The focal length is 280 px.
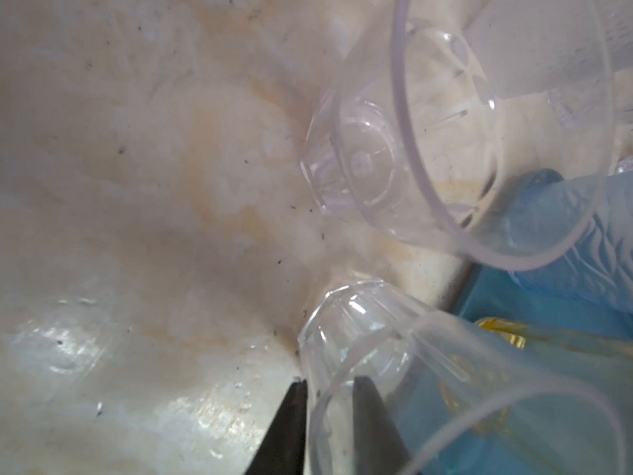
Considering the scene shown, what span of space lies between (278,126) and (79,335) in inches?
4.48

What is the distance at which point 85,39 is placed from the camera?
0.11 m

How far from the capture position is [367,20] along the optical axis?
151 mm

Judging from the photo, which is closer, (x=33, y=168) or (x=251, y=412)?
(x=33, y=168)

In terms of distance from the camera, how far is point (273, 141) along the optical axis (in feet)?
0.44

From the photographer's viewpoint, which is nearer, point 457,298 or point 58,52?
point 58,52

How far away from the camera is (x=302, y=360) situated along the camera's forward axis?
0.14m

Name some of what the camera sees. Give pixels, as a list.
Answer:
- clear faceted glass (358,333)

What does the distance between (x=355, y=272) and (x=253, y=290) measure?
5.5cm

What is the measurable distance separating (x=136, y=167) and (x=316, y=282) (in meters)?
0.09

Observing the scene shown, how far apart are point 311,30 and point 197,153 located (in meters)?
0.08

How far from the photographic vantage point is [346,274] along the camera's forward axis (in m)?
0.15

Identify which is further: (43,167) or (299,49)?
(299,49)

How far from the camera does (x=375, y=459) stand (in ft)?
0.20

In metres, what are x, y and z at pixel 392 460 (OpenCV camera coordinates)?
(0.017, 0.046, 0.062)

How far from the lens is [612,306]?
142mm

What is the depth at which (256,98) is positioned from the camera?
132 millimetres

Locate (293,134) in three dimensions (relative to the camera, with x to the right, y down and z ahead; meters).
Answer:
(-0.011, -0.047, 0.138)
